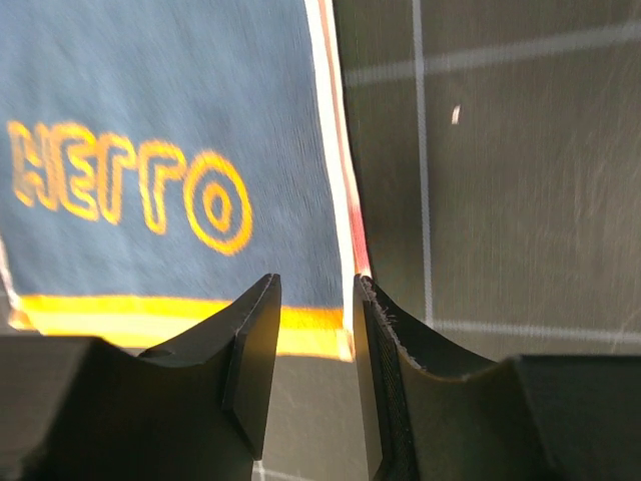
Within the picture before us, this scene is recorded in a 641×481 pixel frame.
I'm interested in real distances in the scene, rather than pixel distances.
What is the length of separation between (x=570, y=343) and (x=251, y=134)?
0.16 meters

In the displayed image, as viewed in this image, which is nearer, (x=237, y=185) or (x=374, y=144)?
(x=374, y=144)

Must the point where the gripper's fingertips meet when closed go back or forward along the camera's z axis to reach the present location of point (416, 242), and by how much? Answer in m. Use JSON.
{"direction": "forward", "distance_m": 0.020}

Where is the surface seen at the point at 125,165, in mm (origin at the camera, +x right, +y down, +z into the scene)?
(-107, -40, 213)

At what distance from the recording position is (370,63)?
0.517ft

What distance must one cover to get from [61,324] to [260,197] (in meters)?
0.18

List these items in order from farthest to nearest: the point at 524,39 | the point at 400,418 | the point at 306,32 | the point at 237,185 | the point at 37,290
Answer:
the point at 37,290 > the point at 237,185 > the point at 306,32 > the point at 524,39 > the point at 400,418

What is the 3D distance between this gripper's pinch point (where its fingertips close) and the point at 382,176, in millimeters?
56

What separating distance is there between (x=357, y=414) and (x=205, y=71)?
18.7 cm

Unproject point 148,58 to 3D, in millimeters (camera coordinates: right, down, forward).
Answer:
(-87, -91, 195)

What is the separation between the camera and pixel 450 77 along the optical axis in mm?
148

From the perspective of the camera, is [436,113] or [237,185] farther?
[237,185]

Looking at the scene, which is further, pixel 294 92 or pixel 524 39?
pixel 294 92

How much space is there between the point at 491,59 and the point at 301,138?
8.1cm

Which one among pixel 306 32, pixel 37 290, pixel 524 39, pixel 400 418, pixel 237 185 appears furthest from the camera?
pixel 37 290

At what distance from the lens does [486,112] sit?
0.15m

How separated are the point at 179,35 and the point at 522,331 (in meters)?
0.20

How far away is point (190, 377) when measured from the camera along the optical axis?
49 mm

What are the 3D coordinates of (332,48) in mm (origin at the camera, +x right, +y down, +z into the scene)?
(4, -79, 160)

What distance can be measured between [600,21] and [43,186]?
0.29m

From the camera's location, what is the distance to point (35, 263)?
26.1 centimetres

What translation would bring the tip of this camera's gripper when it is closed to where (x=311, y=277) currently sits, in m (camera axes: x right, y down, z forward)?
(-0.002, 0.000, 0.042)

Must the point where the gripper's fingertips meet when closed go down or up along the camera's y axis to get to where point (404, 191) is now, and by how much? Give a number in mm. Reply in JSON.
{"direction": "up", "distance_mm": 38}

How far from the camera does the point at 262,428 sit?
11.0cm

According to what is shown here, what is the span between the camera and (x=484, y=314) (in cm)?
16.7

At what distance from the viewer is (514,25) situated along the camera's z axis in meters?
0.14

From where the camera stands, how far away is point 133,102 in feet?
0.67
